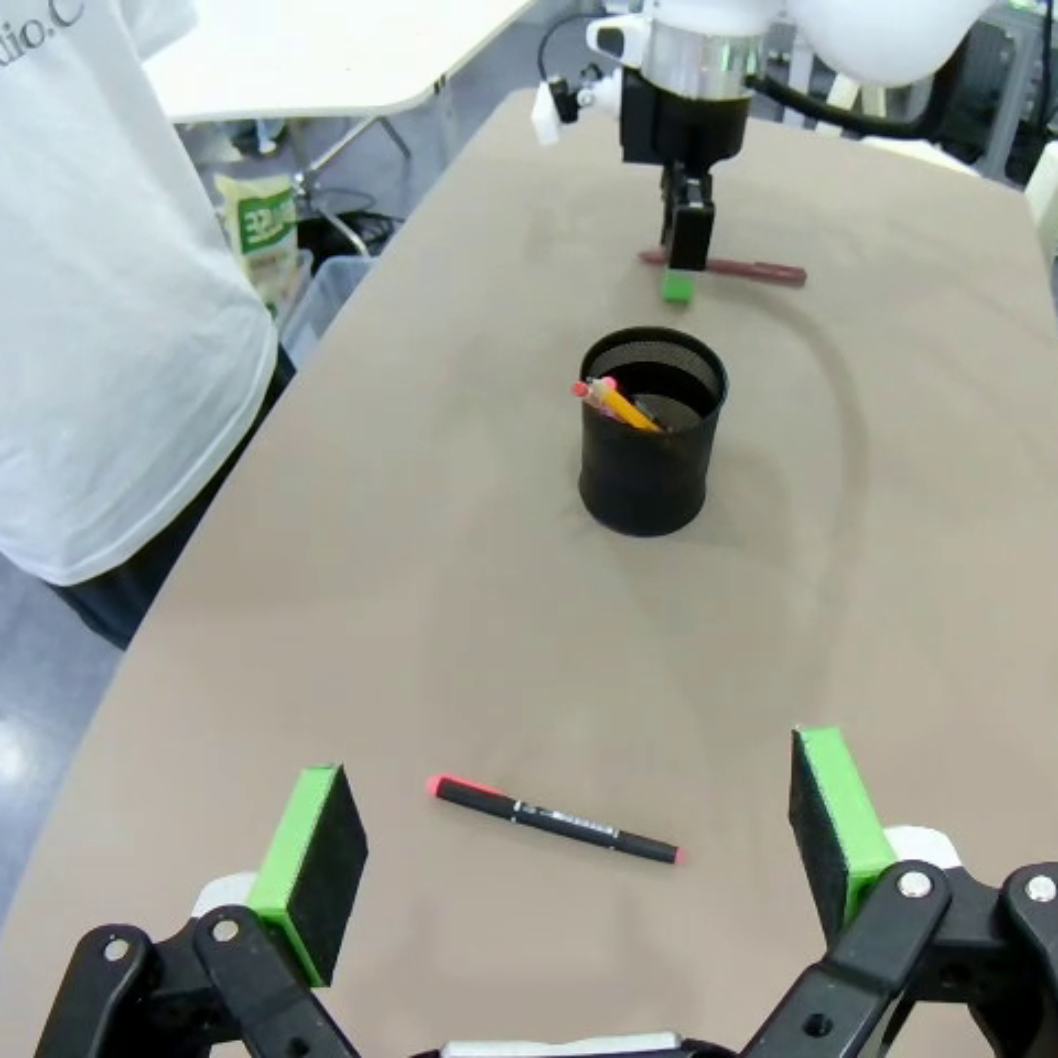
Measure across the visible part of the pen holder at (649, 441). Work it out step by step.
Real span: about 12.6 cm
Opposite edges: (653, 327), (653, 534)
Apparent span = 534 - 327 = 207 px
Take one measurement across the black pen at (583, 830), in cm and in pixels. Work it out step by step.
Real span: about 13.4 cm
Opposite edges: (431, 783), (677, 860)
Apparent span = sqrt((677 - 431)^2 + (860 - 783)^2) = 258 px
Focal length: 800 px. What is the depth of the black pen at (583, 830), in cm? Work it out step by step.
Depth = focal length * real span / apparent span = 800 * 13.4 / 258 = 41.6 cm
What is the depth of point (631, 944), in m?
0.366
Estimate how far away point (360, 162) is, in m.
2.528
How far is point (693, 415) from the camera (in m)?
0.478
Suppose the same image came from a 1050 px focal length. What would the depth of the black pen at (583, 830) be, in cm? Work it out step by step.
Depth = focal length * real span / apparent span = 1050 * 13.4 / 258 = 54.5 cm
